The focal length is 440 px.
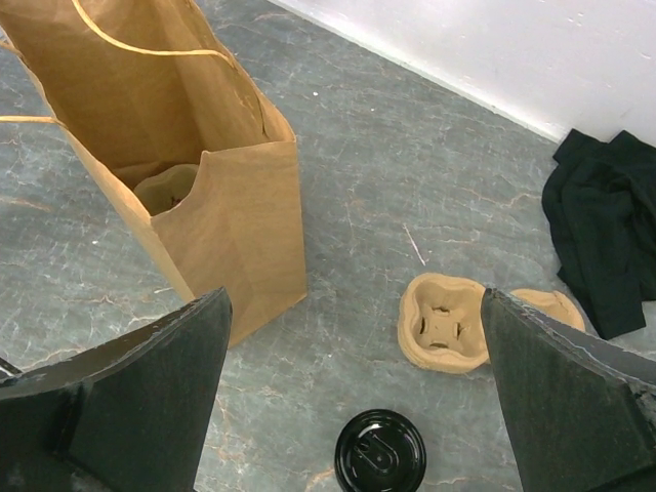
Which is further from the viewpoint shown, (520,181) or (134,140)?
(520,181)

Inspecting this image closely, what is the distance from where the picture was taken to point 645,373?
2.86 inches

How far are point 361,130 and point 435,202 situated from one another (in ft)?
0.553

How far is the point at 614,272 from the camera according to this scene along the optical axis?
22.12 inches

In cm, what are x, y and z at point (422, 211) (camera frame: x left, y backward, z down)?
(-14.0, -64.4, -5.1)

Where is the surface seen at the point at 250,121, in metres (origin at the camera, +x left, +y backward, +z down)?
(0.063, -0.372, -0.103)

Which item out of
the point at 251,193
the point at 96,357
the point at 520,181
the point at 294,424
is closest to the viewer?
the point at 96,357

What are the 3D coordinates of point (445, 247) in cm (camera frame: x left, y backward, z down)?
(-16.7, -61.9, 0.2)

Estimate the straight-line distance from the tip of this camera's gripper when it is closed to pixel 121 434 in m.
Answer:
0.083

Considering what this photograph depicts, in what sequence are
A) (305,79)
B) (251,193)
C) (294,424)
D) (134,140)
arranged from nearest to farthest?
(251,193) → (294,424) → (134,140) → (305,79)

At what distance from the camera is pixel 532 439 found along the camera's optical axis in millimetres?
103

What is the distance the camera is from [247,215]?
1.142 ft

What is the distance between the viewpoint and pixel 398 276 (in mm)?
594

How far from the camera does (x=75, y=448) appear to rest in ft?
0.233

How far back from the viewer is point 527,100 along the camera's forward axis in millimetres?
732

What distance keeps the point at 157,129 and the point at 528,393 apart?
0.535 m

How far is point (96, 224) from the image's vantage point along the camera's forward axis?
60.3cm

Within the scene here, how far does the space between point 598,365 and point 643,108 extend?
74.0 cm

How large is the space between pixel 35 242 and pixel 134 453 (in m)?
0.600

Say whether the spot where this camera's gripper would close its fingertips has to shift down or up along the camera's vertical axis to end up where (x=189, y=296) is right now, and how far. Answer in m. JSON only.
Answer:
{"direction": "down", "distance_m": 0.027}

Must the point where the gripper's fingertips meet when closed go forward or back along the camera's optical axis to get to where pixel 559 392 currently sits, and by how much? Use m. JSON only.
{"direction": "back", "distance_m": 0.061}

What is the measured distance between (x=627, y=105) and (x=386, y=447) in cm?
61.5

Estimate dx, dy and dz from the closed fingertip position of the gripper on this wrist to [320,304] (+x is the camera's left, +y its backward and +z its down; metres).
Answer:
(0.018, -0.421, 0.058)

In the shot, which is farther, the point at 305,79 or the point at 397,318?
the point at 305,79

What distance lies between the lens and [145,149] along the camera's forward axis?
55.8cm

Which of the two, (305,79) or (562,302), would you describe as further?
(305,79)

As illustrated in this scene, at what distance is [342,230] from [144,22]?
1.092 feet
